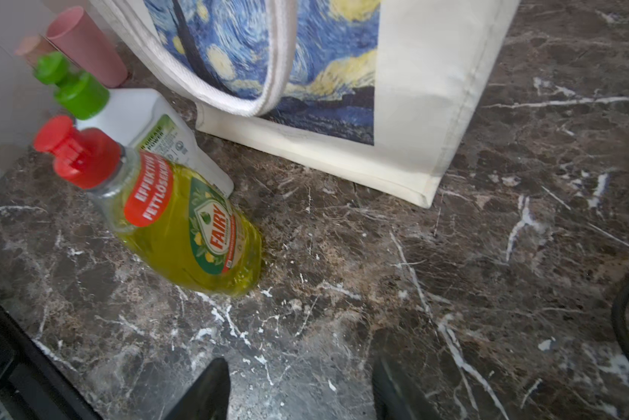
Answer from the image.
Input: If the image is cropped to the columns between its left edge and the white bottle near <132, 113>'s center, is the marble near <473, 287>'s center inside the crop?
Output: no
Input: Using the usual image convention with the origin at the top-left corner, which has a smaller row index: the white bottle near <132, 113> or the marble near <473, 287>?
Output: the white bottle
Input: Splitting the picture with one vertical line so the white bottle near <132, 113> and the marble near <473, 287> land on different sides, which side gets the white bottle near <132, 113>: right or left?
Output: left
